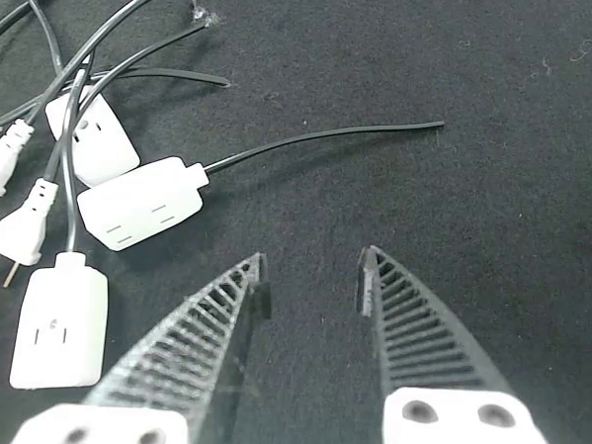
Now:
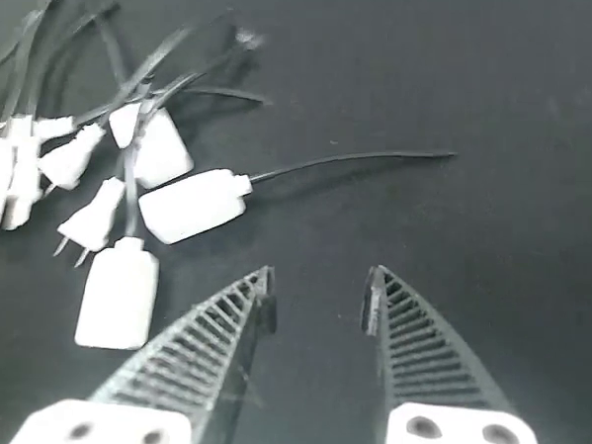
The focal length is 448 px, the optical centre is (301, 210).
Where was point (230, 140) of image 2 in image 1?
[185, 128]
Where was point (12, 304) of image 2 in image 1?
out of view
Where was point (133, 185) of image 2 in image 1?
[71, 185]
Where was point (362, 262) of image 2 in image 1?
[345, 251]
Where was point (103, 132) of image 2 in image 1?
[30, 129]
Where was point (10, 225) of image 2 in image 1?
out of view
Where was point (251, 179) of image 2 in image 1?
[207, 168]
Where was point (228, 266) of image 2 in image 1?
[187, 271]
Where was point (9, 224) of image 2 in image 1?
out of view
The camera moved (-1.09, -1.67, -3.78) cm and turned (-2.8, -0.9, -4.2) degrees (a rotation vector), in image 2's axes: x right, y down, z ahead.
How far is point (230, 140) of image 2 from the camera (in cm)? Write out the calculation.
Match in image 1: (185, 128)
Lens distortion: small
Corrected for the turn = (185, 128) rotated by (2.8, 0.9, 4.2) degrees = (198, 97)
Parallax in y = 97 - 140 = -43 px
Pixels from centre = 97 - 210 = -113 px
Depth = (focal length · move down - pixels from centre · move ahead) / parallax = (448 · (-1.67) - (-113) · (-3.78)) / (-43) = (-748.16 - 427.14) / (-43) = -1175.3 / (-43) = 27.3 cm
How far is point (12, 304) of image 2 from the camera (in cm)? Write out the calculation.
Match in image 1: out of view, so can't triangulate
Depth by eye ≈ 24.6 cm
